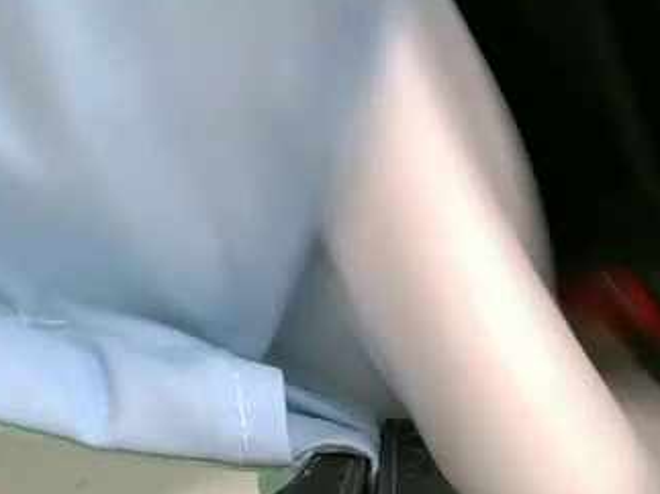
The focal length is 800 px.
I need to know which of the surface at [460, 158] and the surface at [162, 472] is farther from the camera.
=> the surface at [162, 472]
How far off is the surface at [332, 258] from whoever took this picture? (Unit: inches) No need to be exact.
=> ~5 in
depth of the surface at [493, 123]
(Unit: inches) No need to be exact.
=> ~5 in
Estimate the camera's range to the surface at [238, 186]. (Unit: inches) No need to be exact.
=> ~5 in
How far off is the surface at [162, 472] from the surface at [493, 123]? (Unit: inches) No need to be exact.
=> ~10 in
